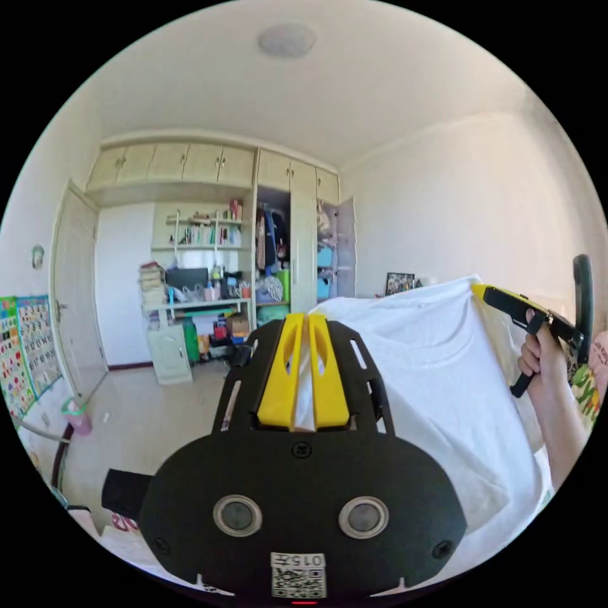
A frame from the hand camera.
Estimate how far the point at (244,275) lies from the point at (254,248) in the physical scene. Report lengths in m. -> Around 0.41m, point to point.
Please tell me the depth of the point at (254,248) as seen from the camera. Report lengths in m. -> 2.04m from the camera.
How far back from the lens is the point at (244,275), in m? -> I'd estimate 2.23m.
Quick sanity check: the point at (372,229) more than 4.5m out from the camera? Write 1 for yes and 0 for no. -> 0
